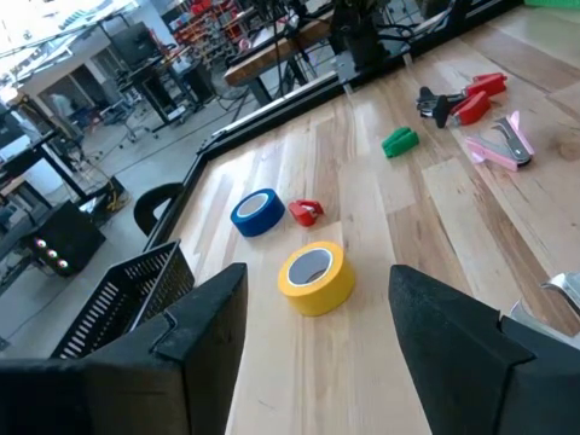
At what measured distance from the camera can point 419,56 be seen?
2.158 feet

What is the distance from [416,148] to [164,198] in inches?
16.67

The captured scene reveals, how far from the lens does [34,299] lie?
3.401 metres

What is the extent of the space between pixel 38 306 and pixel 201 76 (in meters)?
3.191

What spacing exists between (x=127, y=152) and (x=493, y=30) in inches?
196.38

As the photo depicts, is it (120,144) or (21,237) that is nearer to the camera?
(21,237)

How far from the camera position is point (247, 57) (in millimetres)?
1785

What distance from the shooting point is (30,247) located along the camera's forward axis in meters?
3.218

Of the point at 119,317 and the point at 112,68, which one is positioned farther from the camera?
the point at 112,68

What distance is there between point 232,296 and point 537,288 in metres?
0.225

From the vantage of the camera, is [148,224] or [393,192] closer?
[393,192]

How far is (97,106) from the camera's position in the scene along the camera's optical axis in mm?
4711

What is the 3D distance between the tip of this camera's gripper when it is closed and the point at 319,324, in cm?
20.3

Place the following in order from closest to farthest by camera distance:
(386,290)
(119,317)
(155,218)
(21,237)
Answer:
(386,290)
(119,317)
(155,218)
(21,237)

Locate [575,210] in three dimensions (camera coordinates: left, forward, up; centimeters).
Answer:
(-19.5, 26.4, 0.5)

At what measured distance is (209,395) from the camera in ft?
0.223

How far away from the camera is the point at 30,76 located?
4.252 meters

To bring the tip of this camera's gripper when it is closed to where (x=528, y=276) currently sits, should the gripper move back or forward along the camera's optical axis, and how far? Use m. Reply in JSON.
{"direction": "forward", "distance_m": 0.135}

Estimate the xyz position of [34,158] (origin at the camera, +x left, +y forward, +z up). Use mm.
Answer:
(2314, 3524, 531)

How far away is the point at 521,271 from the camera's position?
249 mm

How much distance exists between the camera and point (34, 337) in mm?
2798

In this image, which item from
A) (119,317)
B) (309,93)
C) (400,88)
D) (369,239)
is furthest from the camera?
(309,93)

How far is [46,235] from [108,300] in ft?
10.927

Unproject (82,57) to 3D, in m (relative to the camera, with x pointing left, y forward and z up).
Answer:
(2.391, 4.501, 1.848)

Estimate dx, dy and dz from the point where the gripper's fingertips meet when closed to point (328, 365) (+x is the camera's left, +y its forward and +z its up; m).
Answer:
(-0.016, 0.160, -0.082)

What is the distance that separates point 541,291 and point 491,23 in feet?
1.781

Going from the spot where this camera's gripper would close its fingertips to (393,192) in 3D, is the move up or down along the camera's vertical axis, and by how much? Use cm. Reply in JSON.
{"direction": "up", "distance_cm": 4.5}
